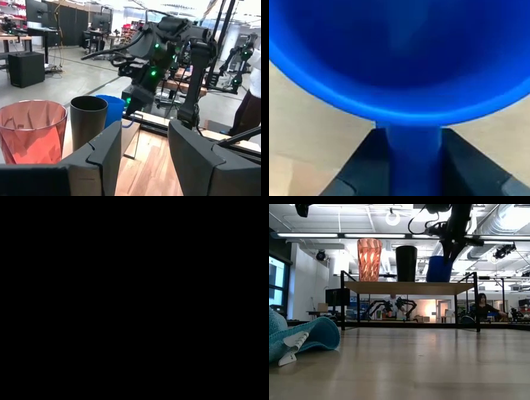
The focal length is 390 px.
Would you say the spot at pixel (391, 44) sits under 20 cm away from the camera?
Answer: Yes.
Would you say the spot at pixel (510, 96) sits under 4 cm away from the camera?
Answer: No.
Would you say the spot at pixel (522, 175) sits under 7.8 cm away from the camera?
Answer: No.
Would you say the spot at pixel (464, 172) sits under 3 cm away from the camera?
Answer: No.
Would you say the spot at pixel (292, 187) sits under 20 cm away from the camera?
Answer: No.
